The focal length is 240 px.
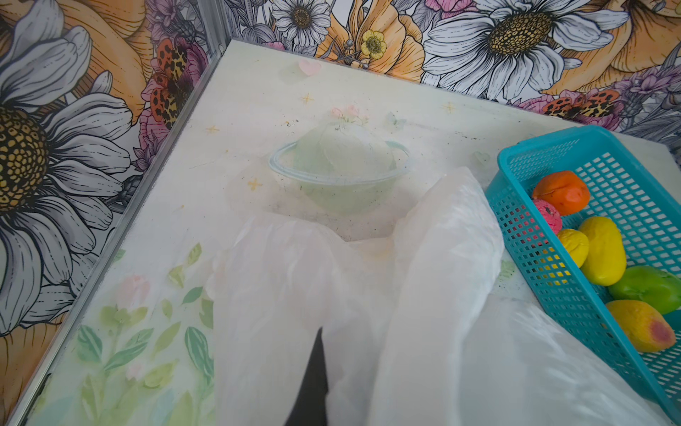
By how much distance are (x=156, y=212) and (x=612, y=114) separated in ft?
3.351

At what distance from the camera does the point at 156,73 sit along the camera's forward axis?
0.417m

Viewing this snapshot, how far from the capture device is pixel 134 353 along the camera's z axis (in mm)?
297

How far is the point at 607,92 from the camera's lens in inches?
21.83

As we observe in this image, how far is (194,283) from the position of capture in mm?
337

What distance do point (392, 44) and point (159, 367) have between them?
2.224 ft

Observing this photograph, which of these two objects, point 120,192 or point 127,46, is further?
point 120,192

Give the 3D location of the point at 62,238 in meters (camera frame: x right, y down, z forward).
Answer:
(-0.356, 0.042, 0.316)

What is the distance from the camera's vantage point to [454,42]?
1.694 ft

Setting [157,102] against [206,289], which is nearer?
[206,289]

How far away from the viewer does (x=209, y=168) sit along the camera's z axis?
16.22 inches

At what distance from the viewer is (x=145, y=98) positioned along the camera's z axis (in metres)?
0.406

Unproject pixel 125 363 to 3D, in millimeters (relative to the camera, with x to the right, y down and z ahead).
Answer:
(-251, 181, 292)

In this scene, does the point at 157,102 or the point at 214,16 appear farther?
the point at 214,16

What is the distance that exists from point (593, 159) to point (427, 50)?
14.90 inches

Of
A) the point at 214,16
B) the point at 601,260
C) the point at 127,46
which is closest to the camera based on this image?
the point at 127,46

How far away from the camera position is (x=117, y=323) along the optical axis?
1.005 ft

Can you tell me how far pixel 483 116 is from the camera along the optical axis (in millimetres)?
563

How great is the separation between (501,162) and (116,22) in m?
0.581

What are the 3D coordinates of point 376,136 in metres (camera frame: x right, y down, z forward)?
(0.091, -0.131, 0.492)

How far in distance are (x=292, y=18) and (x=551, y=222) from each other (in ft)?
2.027

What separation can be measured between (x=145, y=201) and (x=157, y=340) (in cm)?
19.2

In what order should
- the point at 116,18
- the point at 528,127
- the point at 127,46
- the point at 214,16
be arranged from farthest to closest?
the point at 528,127
the point at 214,16
the point at 127,46
the point at 116,18
